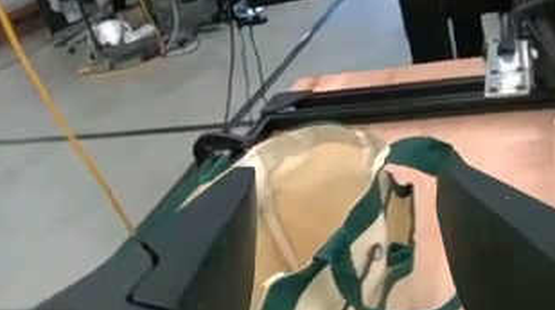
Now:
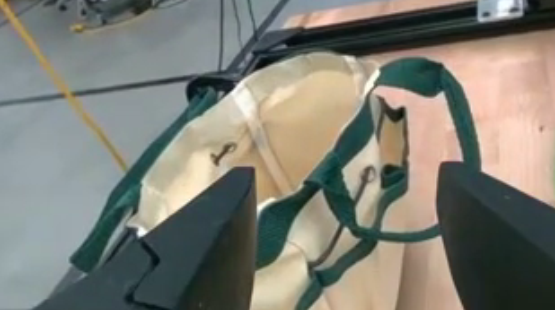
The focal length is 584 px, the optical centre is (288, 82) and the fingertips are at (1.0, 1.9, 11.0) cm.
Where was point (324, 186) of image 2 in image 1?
[331, 263]
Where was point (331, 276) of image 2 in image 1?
out of view
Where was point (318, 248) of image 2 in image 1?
out of view
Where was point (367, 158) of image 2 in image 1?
[374, 235]
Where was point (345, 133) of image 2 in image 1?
[354, 210]
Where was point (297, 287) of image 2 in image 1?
out of view
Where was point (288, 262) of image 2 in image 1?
out of view
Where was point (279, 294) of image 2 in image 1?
out of view
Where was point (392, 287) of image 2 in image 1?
out of view
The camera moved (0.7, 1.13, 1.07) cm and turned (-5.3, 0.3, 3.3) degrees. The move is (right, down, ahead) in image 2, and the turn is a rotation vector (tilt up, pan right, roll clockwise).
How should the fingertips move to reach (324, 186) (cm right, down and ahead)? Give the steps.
In image 1: (331, 263)
Lens distortion: small, but the shift is too small to rely on once the turn is undone
Depth by eye ≈ 28.7 cm
Right of the camera = (x - centre x) * depth / focal length = (324 - 288) * 28.7 / 584 = 1.8 cm
Down from the camera = (y - centre y) * depth / focal length = (186 - 82) * 28.7 / 584 = 5.1 cm
From the fingertips = (right, down, depth) - fingertips = (1.8, 5.1, 28.7) - (1.0, 1.9, 11.0) = (0.8, 3.2, 17.7) cm
Between the fingers? no
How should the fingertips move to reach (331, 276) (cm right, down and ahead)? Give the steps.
In image 1: out of view, so can't triangulate
Depth by eye ≈ 28.2 cm
Right of the camera = (x - centre x) * depth / focal length = (331 - 288) * 28.2 / 584 = 2.1 cm
Down from the camera = (y - centre y) * depth / focal length = (276 - 82) * 28.2 / 584 = 9.4 cm
From the fingertips = (right, down, depth) - fingertips = (2.1, 9.4, 28.2) - (1.0, 1.9, 11.0) = (1.1, 7.5, 17.2) cm
Between the fingers? no
